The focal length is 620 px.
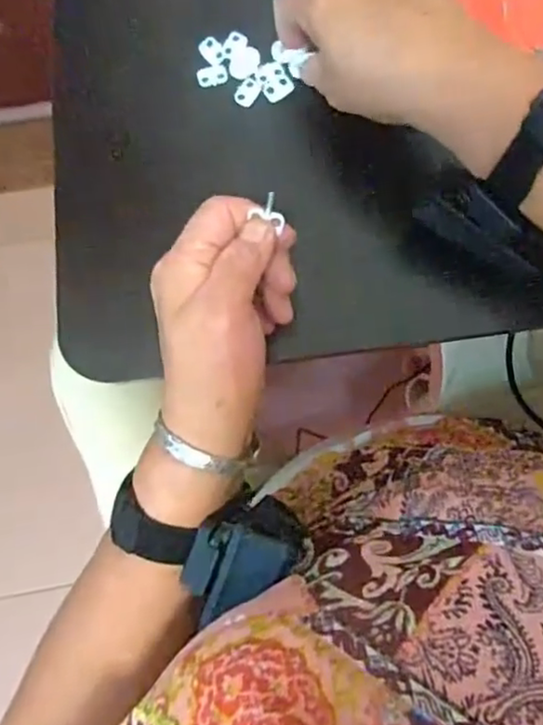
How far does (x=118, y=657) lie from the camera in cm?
32.6

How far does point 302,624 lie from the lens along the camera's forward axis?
25.0 cm

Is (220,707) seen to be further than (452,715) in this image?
Yes

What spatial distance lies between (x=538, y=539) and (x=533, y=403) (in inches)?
12.73

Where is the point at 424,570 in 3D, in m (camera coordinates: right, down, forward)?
(0.062, 0.082, 0.255)

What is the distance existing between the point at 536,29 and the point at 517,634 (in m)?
0.355

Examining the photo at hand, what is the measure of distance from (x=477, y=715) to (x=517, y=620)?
0.034m

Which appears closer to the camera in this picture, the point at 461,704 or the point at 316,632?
the point at 461,704

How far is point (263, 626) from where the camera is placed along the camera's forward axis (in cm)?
25.3

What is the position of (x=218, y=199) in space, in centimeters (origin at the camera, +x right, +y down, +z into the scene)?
(-2.5, -8.0, 29.6)

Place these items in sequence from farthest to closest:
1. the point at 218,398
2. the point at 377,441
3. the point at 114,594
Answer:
the point at 377,441, the point at 114,594, the point at 218,398

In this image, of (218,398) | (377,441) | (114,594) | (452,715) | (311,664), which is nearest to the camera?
(452,715)

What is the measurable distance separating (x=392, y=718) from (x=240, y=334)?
0.501 ft

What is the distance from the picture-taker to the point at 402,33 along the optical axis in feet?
0.907

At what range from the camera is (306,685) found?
0.231m

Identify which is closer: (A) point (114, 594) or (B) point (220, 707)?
(B) point (220, 707)

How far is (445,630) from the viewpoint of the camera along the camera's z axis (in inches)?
8.99

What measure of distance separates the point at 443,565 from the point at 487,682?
50 mm

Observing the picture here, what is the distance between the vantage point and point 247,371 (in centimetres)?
29.0

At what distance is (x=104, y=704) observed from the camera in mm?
324

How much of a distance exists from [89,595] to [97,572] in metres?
0.011

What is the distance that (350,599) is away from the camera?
0.838 ft

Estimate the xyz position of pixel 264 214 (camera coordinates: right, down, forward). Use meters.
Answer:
(-0.003, -0.074, 0.299)
